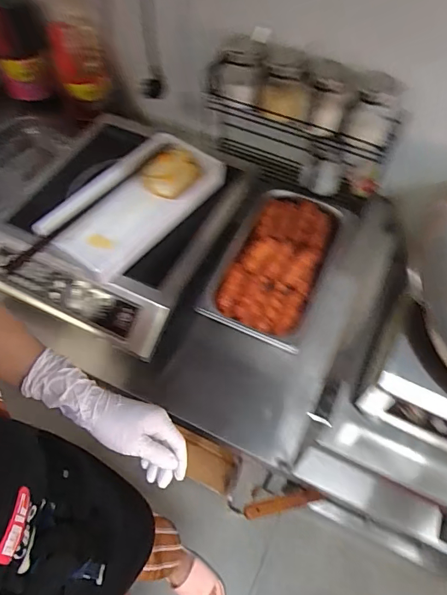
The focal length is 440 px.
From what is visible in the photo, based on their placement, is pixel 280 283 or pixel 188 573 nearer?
pixel 280 283

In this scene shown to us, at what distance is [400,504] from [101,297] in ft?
2.569

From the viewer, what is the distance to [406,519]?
94.7cm

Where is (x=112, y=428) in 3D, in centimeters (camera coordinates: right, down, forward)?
(-11.5, 13.5, 44.8)

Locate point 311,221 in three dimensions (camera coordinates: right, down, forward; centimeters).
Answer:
(16.2, -13.9, 79.8)

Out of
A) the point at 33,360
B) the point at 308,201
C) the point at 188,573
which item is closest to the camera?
the point at 33,360

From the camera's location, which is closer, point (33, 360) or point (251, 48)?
point (33, 360)

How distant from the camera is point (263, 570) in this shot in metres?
1.194

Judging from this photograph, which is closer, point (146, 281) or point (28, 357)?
point (28, 357)

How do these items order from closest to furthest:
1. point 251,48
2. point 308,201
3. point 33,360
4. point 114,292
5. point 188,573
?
point 33,360 → point 114,292 → point 251,48 → point 308,201 → point 188,573

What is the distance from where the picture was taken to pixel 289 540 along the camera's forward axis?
1.217 metres

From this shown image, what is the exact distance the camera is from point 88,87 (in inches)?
35.83

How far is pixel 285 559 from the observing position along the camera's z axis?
120.2 cm

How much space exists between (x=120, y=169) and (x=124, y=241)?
0.130 m

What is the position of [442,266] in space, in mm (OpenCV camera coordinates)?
(343, -49, 680)

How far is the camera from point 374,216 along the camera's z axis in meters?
0.860

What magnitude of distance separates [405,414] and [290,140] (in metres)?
0.577

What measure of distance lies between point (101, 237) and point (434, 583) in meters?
1.223

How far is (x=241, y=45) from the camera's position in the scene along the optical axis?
28.97 inches

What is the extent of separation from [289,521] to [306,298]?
31.62 inches

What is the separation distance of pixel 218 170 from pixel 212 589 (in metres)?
1.033

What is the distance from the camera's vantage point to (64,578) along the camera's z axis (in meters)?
0.458

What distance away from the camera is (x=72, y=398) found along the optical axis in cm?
44.8
